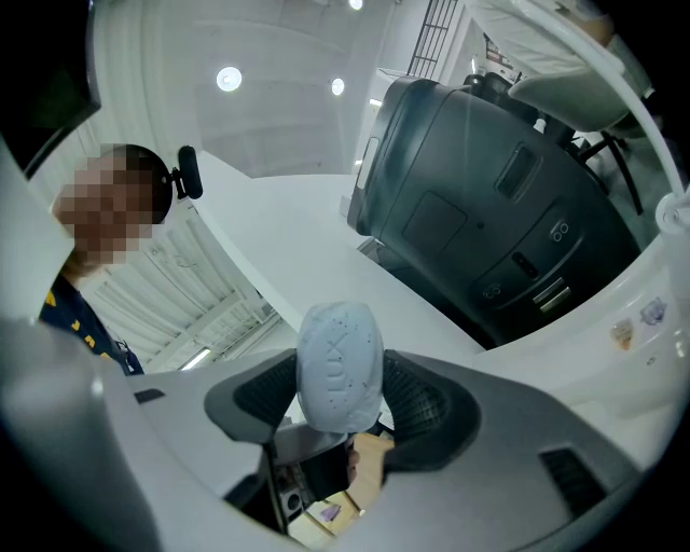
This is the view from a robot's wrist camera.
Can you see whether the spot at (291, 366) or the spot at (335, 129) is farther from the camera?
The spot at (335, 129).
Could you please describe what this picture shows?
A fisheye view shows a gripper holding a pale bar between its dark jaws, with a person on the left, a large dark case-like object on the right and a ceiling with lights above.
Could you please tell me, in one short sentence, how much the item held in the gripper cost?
I can't tell its price from the photo.
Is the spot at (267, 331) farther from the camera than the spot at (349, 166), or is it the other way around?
The spot at (349, 166).
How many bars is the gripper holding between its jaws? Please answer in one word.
One
